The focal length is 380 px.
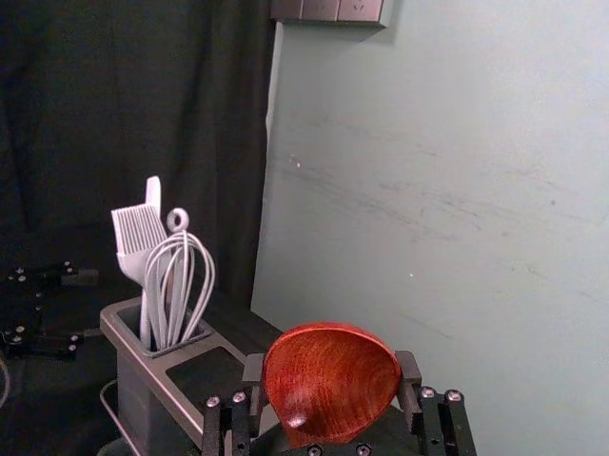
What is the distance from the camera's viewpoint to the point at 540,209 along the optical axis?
23.04 inches

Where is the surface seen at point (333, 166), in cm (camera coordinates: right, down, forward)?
(6.4, -13.4, 80.8)

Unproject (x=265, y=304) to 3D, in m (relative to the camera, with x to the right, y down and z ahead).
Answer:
(-0.103, 0.206, 1.020)

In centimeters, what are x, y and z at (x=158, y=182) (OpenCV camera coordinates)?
(-11.2, -3.6, 28.9)

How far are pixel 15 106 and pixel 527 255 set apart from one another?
0.898 m

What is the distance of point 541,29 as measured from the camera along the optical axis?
53.9cm

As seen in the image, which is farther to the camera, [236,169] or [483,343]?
[236,169]

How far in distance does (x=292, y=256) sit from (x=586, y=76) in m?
0.652

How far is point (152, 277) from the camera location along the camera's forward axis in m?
0.262

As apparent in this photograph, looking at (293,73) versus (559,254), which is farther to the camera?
(293,73)

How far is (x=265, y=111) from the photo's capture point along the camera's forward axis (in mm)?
861

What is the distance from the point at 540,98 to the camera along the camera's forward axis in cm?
55.7

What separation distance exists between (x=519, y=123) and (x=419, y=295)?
13.94 inches

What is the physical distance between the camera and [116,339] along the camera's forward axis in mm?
263

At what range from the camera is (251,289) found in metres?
1.023

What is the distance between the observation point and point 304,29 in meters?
0.786

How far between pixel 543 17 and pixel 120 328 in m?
0.664

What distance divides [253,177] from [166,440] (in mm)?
664

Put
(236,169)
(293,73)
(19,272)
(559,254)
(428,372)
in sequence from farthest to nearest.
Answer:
(236,169) > (293,73) > (428,372) > (559,254) > (19,272)

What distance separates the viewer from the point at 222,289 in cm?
99.4

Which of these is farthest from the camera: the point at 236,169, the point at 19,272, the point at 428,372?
the point at 236,169

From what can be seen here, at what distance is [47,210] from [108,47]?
0.336 meters
